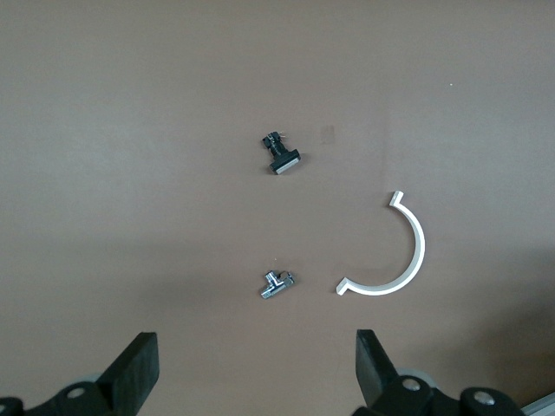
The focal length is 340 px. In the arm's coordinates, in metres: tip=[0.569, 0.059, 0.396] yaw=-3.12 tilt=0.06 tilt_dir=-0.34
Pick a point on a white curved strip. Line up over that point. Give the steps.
White curved strip: pixel (348, 285)
Where the gripper would land: (287, 232)
Offset right in the image ≈ 0.097 m
Offset up in the image ≈ -0.086 m
Image right, in the arm's axes = (cos(yaw), sin(yaw)) = (cos(-3.12), sin(-3.12)) = (-1.000, -0.022)
Image up, in the arm's axes = (-sin(yaw), cos(yaw)) = (0.022, -1.000)
Move = offset right × image right + offset up × image up = 0.097 × (-1.000, -0.022) + (-0.086) × (0.022, -1.000) = (-0.099, 0.084) m
New position = tip + move = (0.569, 0.059) + (-0.099, 0.084) = (0.470, 0.143) m
Length of the move = √((-0.099)² + 0.084²) = 0.130 m
Already lined up (within 0.02 m)? 0.130 ≥ 0.02, so no
